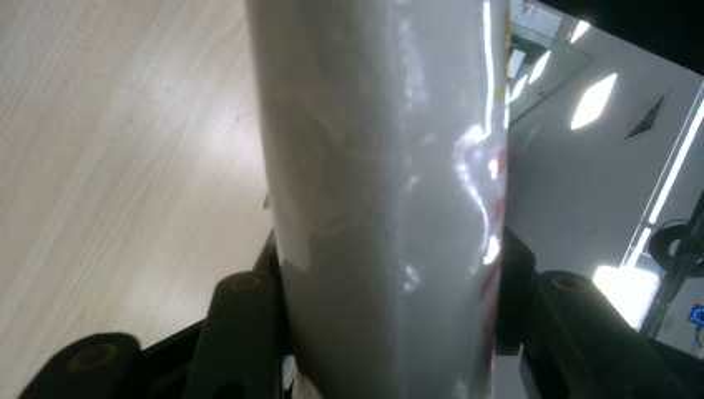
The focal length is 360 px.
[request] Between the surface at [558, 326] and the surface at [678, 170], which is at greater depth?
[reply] the surface at [678, 170]
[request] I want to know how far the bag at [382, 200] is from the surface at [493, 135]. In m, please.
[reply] 0.022 meters
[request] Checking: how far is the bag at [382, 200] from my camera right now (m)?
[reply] 0.057 meters
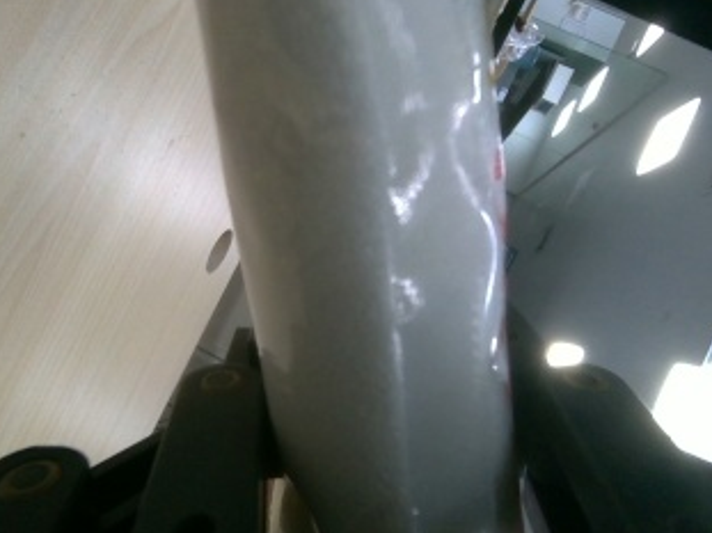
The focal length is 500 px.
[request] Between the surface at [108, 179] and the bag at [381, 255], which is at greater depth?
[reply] the surface at [108, 179]
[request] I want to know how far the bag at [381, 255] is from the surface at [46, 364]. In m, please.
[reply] 0.330 meters
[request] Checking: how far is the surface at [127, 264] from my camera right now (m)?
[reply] 0.354 meters
